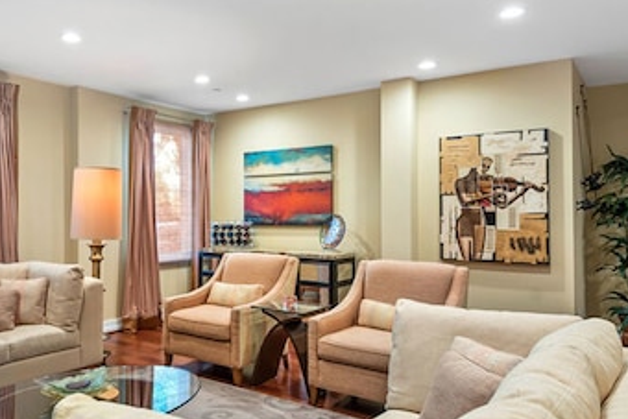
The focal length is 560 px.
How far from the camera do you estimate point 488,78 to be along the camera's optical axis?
525 cm

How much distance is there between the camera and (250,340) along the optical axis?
13.1ft

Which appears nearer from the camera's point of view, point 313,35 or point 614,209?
point 313,35

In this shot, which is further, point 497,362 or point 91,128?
point 91,128

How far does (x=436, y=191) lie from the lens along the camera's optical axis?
5.44m

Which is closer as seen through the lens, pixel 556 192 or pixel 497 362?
pixel 497 362

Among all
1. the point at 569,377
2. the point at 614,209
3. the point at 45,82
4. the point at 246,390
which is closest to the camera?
the point at 569,377

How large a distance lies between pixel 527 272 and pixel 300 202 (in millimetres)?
2266

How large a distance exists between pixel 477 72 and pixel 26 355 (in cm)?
431

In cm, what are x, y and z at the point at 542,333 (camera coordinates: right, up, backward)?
(89, -50, -247)

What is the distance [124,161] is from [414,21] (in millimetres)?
3115

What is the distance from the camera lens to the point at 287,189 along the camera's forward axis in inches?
246

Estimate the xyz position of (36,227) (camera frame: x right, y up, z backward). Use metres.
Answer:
(-2.49, -0.16, -4.67)

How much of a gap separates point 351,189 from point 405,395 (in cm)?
363

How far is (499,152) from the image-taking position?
5139mm

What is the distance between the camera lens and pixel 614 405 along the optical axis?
1607mm

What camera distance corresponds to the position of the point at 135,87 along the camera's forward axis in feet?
17.2

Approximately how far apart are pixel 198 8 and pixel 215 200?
3569mm

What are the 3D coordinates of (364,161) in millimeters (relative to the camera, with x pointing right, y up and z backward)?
(464, 480, -5919)

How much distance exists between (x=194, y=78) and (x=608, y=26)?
10.1 feet

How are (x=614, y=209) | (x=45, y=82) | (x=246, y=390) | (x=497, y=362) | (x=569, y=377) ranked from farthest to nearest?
(x=614, y=209) > (x=45, y=82) > (x=246, y=390) > (x=497, y=362) > (x=569, y=377)

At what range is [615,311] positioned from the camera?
5.64 m

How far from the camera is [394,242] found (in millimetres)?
5456
